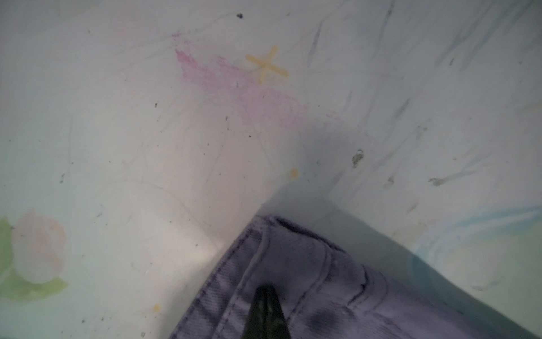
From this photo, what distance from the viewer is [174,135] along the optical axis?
4.19 inches

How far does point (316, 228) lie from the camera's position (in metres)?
0.106

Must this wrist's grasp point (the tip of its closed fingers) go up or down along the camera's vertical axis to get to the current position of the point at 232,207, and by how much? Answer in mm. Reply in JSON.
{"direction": "up", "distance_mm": 34}

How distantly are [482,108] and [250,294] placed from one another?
0.474ft

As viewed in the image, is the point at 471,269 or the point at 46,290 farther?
the point at 46,290

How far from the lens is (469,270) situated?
102mm

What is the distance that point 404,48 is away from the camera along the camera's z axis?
9.3cm

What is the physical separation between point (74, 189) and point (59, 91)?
5.4cm

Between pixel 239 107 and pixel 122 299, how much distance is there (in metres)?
0.133

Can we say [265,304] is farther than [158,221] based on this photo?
No

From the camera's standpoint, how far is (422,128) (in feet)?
0.315

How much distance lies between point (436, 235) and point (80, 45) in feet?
0.715

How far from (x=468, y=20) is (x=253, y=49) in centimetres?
10.3

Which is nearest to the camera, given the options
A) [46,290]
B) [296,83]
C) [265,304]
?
[265,304]

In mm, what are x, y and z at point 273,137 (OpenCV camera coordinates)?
(4, -20, 102)

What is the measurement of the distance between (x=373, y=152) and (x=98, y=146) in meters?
0.155

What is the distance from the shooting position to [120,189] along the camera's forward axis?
11.2cm

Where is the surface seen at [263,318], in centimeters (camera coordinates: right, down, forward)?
(-0.1, 5.0, 7.1)

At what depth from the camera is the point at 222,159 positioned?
0.347ft

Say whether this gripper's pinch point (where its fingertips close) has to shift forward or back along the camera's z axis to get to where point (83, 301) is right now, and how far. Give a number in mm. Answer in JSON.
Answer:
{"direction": "forward", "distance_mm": 27}

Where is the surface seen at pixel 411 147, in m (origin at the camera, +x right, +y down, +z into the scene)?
(0.075, -0.014, 0.098)

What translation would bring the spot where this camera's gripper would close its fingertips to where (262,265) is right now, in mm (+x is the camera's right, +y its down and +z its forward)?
(-2, -8, 1)

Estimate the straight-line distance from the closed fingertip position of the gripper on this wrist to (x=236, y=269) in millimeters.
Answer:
19

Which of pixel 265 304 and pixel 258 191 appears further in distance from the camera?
pixel 258 191

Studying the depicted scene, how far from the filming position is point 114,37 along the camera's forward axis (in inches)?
4.08

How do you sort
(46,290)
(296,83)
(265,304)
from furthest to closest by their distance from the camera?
(46,290) > (296,83) > (265,304)

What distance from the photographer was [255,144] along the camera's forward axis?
10.4cm
